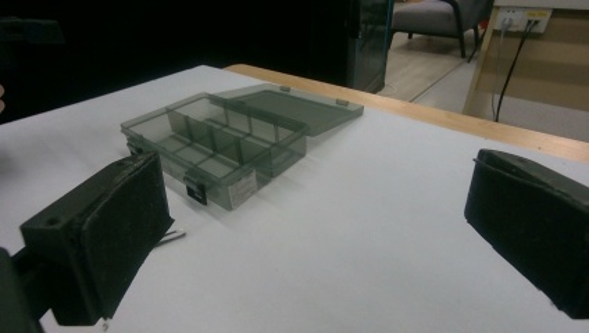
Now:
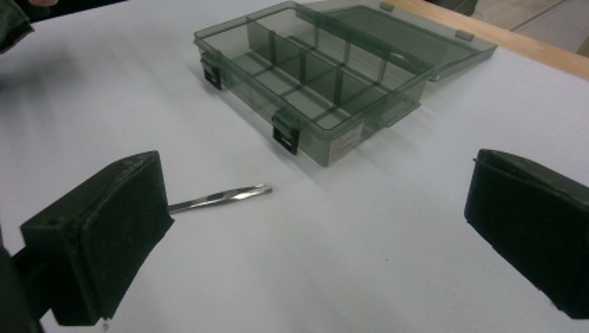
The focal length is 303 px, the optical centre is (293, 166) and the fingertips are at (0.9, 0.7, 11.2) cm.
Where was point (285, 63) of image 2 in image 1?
[202, 139]
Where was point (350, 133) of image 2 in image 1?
[245, 180]
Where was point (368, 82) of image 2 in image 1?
[267, 144]
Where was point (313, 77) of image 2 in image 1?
[223, 146]
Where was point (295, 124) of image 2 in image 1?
[200, 179]
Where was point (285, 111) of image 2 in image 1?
[192, 172]
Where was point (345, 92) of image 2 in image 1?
[246, 153]
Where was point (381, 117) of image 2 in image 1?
[272, 166]
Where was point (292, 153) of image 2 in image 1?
[203, 204]
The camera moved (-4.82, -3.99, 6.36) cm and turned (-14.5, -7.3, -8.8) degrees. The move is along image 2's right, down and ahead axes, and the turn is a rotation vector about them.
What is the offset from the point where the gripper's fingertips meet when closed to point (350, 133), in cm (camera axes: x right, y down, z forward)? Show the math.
In image 1: (245, 180)
Lens distortion: small
Without the rotation = (245, 180) rotated by (14.5, 7.3, 8.8) degrees = (288, 98)
Parallax in x = 288 − 350 = -62 px
Pixels from centre = 288 − 293 = -5 px
Depth = (focal length × move right − pixels from centre × move ahead) / parallax = (303 × (-4.82) − (-5) × 6.36) / (-62) = (-1460.46 − (-31.8)) / (-62) = -1428.66 / (-62) = 23.0 cm
Right of the camera = (x − centre x) × depth / focal length = (350 − 293) × 23.0 / 303 = 4.3 cm
Down from the camera = (y − centre y) × depth / focal length = (133 − 166) × 23.0 / 303 = -2.5 cm
Offset = (right, down, depth) − fingertips = (4.3, -2.5, 23.0) − (0.9, 0.7, 11.2) = (3.4, -3.2, 11.8) cm
Would the fingertips close on that exact spot? no
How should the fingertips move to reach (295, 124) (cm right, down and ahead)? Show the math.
In image 1: (200, 179)
Lens distortion: small
Without the rotation = (200, 179) rotated by (14.5, 7.3, 8.8) degrees = (244, 91)
Parallax in x = 244 − 295 = -51 px
Pixels from centre = 244 − 293 = -49 px
Depth = (focal length × move right − pixels from centre × move ahead) / parallax = (303 × (-4.82) − (-49) × 6.36) / (-51) = (-1460.46 − (-311.64)) / (-51) = -1148.82 / (-51) = 22.5 cm
Right of the camera = (x − centre x) × depth / focal length = (295 − 293) × 22.5 / 303 = 0.1 cm
Down from the camera = (y − centre y) × depth / focal length = (124 − 166) × 22.5 / 303 = -3.1 cm
Offset = (right, down, depth) − fingertips = (0.1, -3.1, 22.5) − (0.9, 0.7, 11.2) = (-0.8, -3.8, 11.3) cm
Would the fingertips close on that exact spot? no
